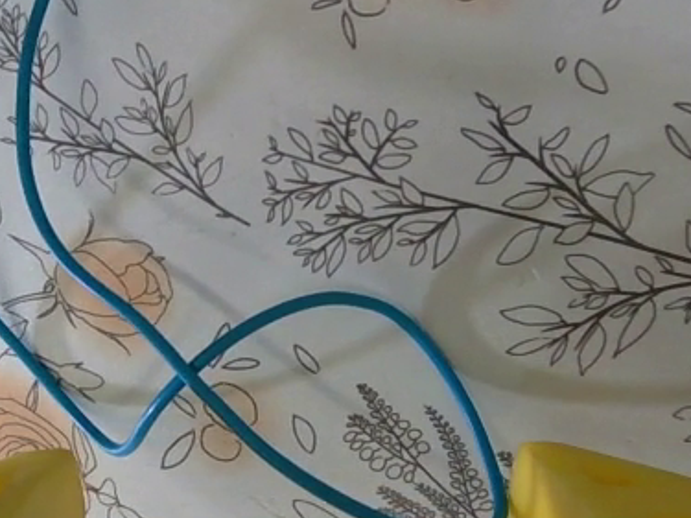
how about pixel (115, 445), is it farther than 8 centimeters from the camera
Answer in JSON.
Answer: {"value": true}
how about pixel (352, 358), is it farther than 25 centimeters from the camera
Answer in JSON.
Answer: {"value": false}
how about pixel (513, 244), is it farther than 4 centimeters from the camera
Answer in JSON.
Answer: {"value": true}
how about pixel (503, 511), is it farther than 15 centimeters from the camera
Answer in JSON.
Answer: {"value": false}
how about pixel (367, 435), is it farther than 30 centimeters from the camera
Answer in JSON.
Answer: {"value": false}
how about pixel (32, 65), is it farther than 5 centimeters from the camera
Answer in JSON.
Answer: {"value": true}
